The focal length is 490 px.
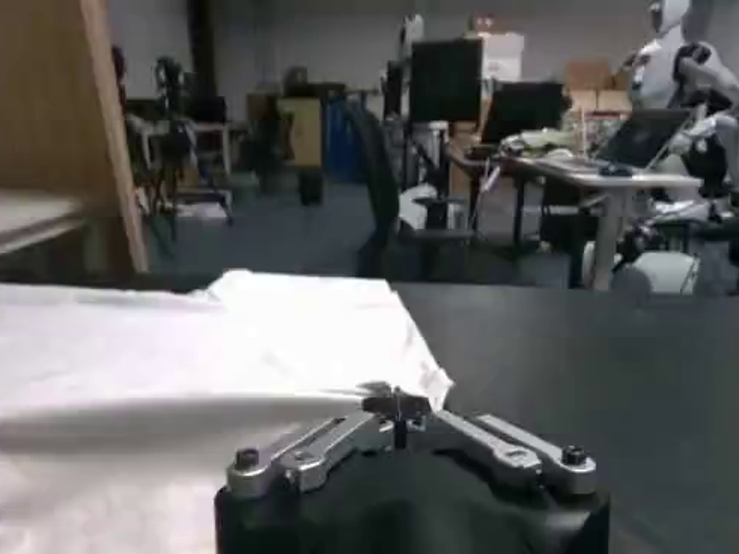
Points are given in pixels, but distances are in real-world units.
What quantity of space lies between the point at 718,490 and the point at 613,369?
132 mm

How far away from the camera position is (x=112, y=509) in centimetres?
24.8

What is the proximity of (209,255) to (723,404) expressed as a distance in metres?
3.474

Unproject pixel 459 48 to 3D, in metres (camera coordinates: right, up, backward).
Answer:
(0.385, 0.968, -2.088)

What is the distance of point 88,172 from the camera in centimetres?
138.1

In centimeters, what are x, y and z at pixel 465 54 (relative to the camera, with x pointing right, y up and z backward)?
(41.0, 94.2, -208.7)

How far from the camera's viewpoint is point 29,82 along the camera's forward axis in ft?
4.267

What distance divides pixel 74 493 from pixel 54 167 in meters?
1.390

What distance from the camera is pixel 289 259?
136.53 inches

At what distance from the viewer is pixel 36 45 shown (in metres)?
1.275

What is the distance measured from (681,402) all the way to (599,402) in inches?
2.40

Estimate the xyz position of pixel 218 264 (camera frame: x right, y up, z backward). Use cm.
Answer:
(-102.6, 8.6, -334.9)

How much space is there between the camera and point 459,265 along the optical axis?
166.6 centimetres

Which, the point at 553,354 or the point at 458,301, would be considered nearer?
the point at 553,354

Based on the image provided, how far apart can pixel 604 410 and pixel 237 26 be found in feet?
24.468

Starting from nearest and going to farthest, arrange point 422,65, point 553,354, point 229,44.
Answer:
point 553,354 → point 422,65 → point 229,44

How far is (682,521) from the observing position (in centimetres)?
24.7

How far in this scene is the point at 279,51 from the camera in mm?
6706

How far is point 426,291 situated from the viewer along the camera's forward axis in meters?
0.553

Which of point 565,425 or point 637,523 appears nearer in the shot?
point 637,523

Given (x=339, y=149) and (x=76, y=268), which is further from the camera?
(x=339, y=149)

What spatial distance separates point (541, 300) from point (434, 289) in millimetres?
117

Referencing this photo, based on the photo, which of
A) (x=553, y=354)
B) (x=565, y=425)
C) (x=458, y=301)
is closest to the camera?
(x=565, y=425)
